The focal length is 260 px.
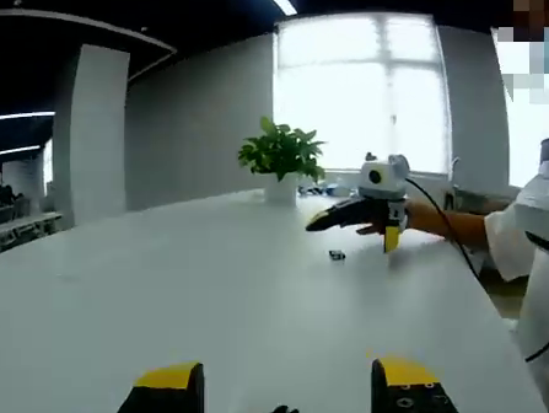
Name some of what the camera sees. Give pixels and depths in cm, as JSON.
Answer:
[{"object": "potted plant", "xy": [284, 156], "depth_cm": 106.4}, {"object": "white table", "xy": [182, 304], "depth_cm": 24.6}]

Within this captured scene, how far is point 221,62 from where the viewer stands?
2.773 meters

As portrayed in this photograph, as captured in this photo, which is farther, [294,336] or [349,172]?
[349,172]

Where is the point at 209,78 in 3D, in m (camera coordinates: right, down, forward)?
(-0.787, -1.595, 2.854)

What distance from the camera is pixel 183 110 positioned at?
302.8 cm

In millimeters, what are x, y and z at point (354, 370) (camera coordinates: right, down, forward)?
(55, 110, 146)

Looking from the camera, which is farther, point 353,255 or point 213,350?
point 353,255

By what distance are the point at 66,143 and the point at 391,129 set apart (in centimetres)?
363.7

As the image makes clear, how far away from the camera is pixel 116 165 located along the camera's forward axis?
3.064 metres

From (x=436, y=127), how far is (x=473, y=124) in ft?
1.284

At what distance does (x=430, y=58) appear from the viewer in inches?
77.34

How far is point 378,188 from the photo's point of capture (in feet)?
1.374

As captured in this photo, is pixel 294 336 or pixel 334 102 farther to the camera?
pixel 334 102

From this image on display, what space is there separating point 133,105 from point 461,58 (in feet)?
13.911

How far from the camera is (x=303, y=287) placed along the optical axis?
0.285 meters

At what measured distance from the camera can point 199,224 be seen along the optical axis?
0.654 metres

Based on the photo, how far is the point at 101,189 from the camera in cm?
286.0

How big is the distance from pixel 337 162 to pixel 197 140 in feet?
5.441
